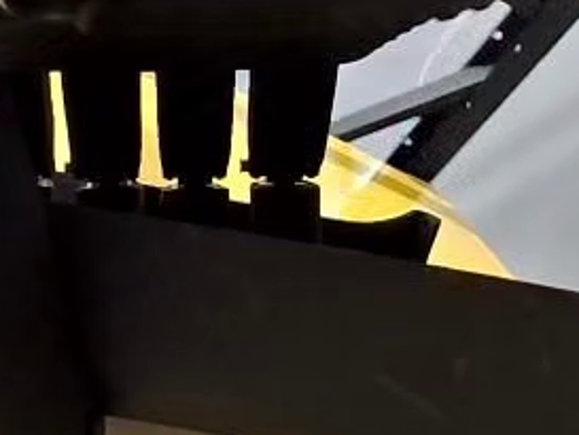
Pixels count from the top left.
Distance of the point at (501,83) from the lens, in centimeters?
69.7
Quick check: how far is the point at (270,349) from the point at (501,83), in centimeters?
66.3
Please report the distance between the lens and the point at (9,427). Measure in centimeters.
6.3
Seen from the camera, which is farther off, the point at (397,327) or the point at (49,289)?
point at (397,327)
